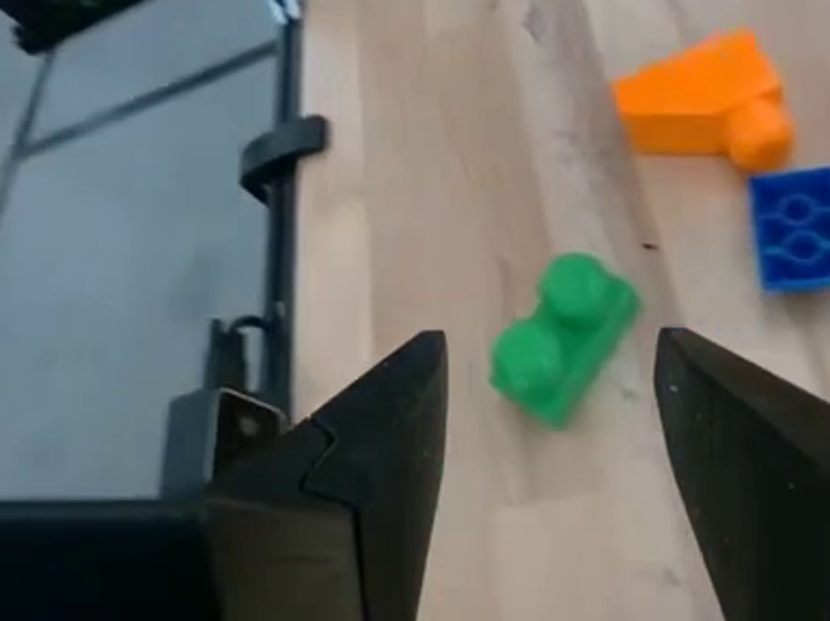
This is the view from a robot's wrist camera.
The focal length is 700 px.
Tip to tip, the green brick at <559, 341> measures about 6.2 cm.
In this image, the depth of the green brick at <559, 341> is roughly 26.1 cm.
